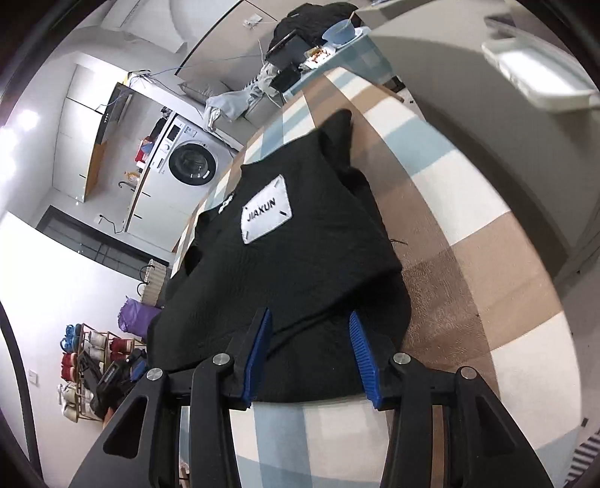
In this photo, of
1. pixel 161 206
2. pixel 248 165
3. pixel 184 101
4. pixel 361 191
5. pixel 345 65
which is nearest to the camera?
pixel 361 191

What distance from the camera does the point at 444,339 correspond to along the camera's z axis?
101 mm

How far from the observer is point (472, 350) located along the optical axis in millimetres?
88

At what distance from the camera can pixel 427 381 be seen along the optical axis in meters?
0.062

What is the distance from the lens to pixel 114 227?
2.541 m

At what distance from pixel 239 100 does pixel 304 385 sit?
76.56 inches

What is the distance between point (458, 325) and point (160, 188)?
2.936 metres

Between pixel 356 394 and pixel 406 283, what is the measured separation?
7.3cm

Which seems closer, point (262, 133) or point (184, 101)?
point (262, 133)

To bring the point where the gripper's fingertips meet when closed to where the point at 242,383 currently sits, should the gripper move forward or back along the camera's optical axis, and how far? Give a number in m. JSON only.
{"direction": "back", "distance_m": 0.061}

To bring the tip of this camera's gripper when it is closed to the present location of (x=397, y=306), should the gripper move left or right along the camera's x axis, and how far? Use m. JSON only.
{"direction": "right", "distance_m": 0.050}

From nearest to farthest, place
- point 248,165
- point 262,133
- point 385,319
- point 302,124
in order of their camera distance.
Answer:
point 385,319
point 302,124
point 248,165
point 262,133

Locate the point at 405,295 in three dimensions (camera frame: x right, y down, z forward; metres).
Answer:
(0.056, 0.021, 0.125)

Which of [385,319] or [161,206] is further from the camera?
[161,206]

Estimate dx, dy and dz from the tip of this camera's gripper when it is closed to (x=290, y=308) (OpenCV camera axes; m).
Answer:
(-0.015, -0.002, 0.035)

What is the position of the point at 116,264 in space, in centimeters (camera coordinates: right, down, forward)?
(-278.3, 6.8, 244.5)

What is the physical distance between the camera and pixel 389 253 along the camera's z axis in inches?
5.00

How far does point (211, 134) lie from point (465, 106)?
2.200 metres

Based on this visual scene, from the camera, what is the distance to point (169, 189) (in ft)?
7.354

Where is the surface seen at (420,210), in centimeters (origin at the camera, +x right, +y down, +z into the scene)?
(7.4, -3.3, 13.8)

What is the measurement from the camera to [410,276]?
0.422 feet

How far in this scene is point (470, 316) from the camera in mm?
95

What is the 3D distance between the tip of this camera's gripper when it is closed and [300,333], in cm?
3.0

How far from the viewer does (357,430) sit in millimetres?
110

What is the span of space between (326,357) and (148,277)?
1867mm

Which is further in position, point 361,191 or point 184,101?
point 184,101

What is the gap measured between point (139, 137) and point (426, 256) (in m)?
3.462
